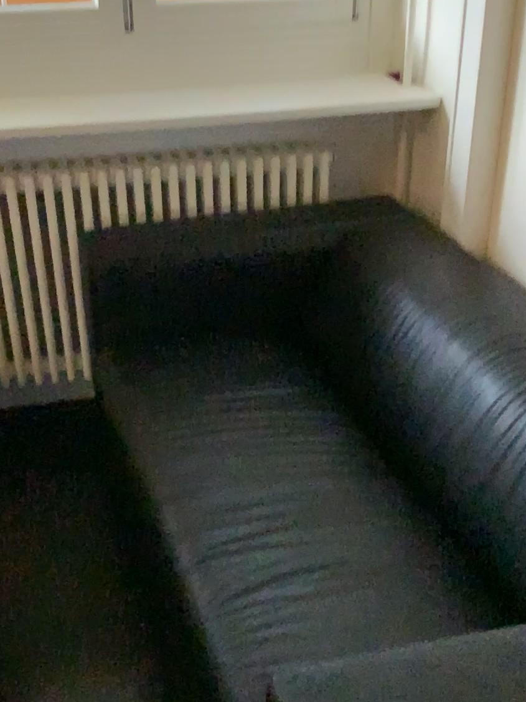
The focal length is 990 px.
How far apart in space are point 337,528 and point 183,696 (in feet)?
1.28

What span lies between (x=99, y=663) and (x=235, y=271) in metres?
1.01

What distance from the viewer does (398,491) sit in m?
1.88

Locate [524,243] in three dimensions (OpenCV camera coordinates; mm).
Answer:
(577, -236, 2217)

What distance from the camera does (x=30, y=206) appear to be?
8.64 feet

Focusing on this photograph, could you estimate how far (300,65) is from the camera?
276cm

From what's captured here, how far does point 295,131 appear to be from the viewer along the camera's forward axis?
283cm

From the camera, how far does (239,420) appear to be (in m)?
2.06

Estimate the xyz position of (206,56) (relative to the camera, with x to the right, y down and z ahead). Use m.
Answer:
(-0.15, -0.79, 2.73)

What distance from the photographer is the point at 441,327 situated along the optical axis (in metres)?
1.99

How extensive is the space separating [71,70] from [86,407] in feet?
3.12

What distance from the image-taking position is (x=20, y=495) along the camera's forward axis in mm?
2550

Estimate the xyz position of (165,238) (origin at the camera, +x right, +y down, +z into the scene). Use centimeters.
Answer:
(-24, -27, 243)

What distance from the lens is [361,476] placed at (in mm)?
1894

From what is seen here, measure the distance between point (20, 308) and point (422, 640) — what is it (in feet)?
5.40

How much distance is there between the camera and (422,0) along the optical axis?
8.55 ft
